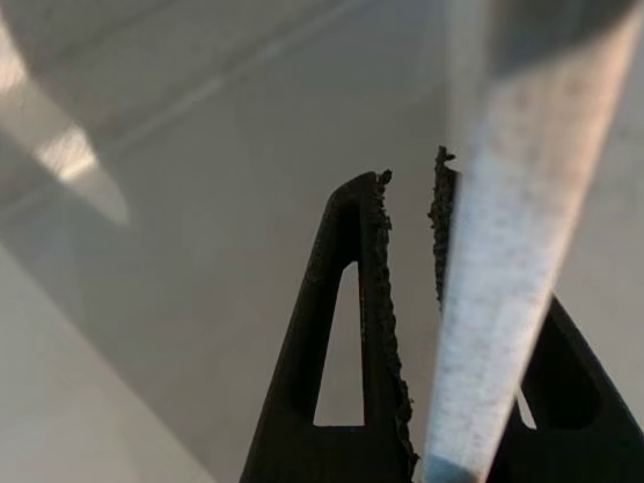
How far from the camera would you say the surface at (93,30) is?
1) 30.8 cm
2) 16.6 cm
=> 1)
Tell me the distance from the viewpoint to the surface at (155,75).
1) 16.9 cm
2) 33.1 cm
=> 2)
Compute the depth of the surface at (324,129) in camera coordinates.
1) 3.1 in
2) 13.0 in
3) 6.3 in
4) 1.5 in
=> 2)
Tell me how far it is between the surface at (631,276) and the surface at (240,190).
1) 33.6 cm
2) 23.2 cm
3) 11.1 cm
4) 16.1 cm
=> 4)
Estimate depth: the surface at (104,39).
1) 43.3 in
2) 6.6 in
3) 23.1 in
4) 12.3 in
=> 4)
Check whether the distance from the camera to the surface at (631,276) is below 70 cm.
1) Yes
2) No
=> 1)
